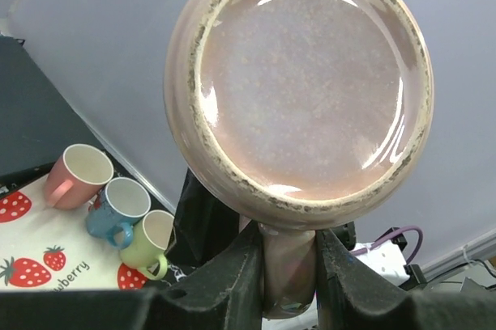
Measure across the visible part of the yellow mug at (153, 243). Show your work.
Real size ≈ 11.3 cm
Opposite edges: (138, 270), (170, 214)
Size in the image = √((170 − 138)² + (270 − 214)²) = 64 px
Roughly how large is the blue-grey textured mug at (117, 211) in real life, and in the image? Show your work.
Real size ≈ 11.4 cm
Opposite edges: (103, 238), (134, 180)
Size in the image = √((134 − 103)² + (238 − 180)²) = 66 px
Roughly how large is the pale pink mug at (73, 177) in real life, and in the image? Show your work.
Real size ≈ 12.0 cm
Opposite edges: (47, 204), (101, 151)
Size in the image = √((101 − 47)² + (204 − 151)²) = 76 px
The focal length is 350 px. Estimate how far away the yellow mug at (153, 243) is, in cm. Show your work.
Distance from the camera = focal length × real size ÷ size in the image = 350 × 11.3 ÷ 64 = 61.8 cm
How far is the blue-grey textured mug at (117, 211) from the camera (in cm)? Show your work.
Distance from the camera = focal length × real size ÷ size in the image = 350 × 11.4 ÷ 66 = 60.5 cm
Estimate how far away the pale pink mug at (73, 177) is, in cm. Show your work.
Distance from the camera = focal length × real size ÷ size in the image = 350 × 12.0 ÷ 76 = 55.3 cm
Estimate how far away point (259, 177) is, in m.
0.10
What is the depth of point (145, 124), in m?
0.80
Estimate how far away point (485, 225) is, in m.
0.75
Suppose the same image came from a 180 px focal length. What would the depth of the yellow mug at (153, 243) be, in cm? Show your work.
Distance from the camera = focal length × real size ÷ size in the image = 180 × 11.3 ÷ 64 = 31.8 cm
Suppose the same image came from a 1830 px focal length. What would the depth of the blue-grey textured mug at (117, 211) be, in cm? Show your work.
Distance from the camera = focal length × real size ÷ size in the image = 1830 × 11.4 ÷ 66 = 316.1 cm
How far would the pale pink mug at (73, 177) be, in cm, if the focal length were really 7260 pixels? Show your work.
Distance from the camera = focal length × real size ÷ size in the image = 7260 × 12.0 ÷ 76 = 1146.3 cm
